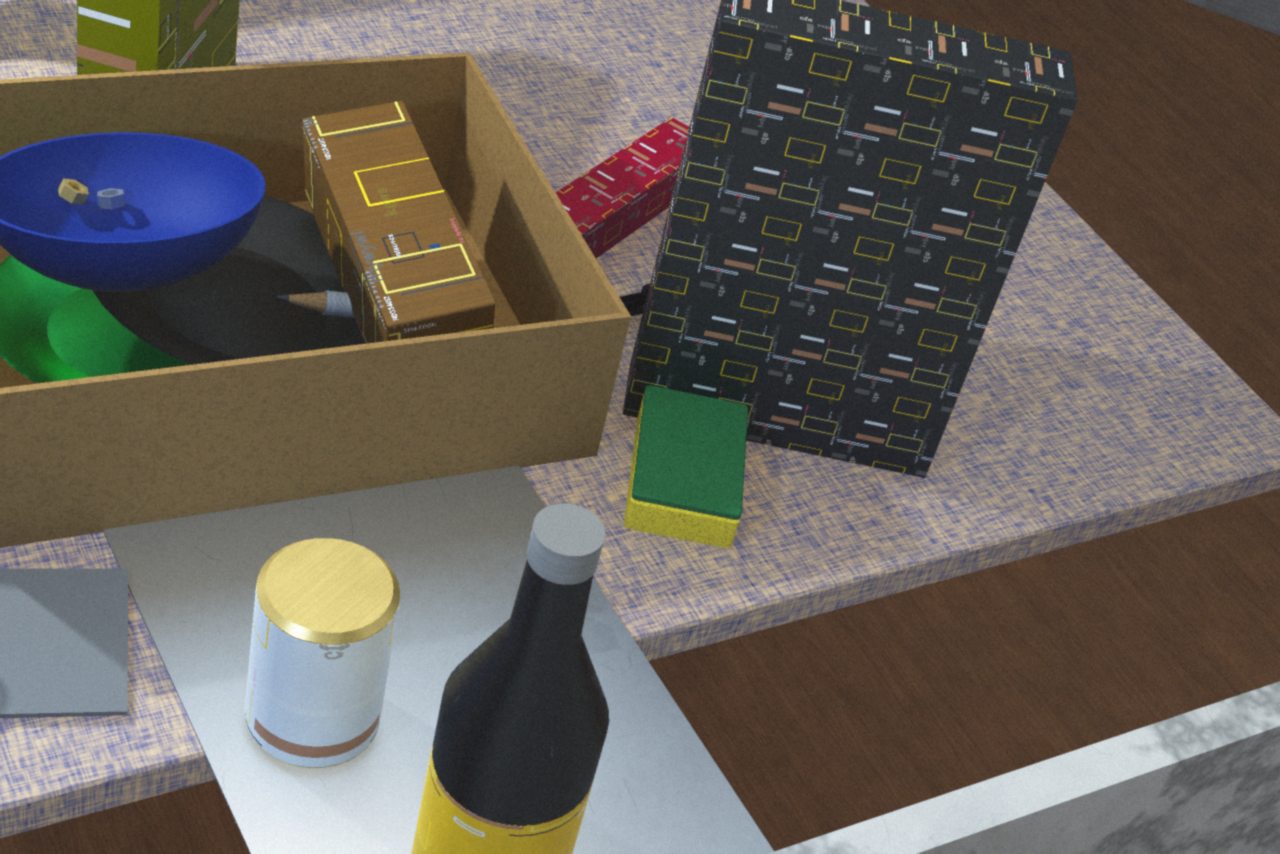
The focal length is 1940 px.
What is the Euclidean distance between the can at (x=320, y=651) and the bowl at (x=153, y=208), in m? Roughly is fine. My estimate is 0.41 m.
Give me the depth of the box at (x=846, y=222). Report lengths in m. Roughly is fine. 1.20 m or so.
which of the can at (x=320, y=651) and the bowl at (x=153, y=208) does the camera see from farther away Farther: the bowl
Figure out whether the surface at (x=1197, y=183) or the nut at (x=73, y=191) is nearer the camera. The nut at (x=73, y=191) sits closer.
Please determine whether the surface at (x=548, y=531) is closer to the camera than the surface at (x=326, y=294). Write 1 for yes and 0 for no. 1
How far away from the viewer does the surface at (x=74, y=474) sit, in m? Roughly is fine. 1.11 m from the camera.
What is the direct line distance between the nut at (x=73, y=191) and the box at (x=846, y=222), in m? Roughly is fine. I'd say 0.49 m.
